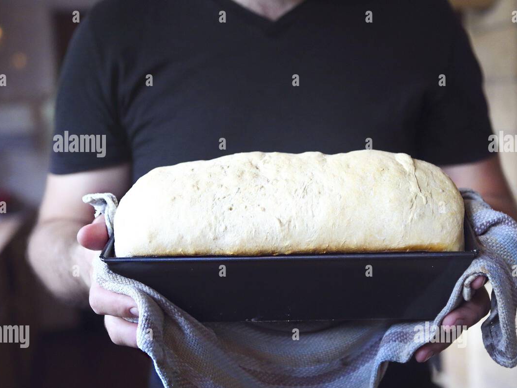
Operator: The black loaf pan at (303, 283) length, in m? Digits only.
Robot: 0.272
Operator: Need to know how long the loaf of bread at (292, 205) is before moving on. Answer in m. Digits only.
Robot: 0.274
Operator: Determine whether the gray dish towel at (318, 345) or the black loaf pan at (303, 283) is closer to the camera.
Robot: black loaf pan
